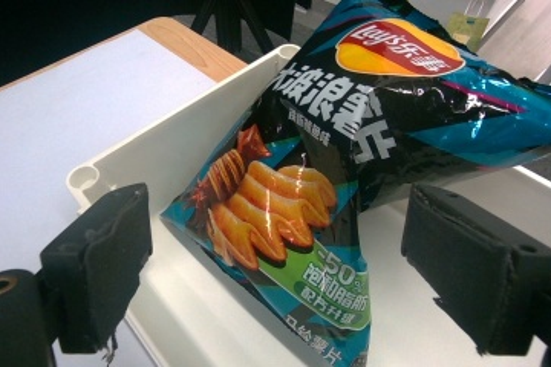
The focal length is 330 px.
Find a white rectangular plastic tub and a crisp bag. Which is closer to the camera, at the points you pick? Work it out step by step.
White rectangular plastic tub: pixel (201, 324), depth ≈ 21.6 cm
Crisp bag: pixel (387, 110), depth ≈ 14.8 cm
Depths: 14.8 < 21.6
Closer: crisp bag
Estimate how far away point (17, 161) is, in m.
0.303
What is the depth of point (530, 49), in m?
1.544
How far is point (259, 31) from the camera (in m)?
1.290
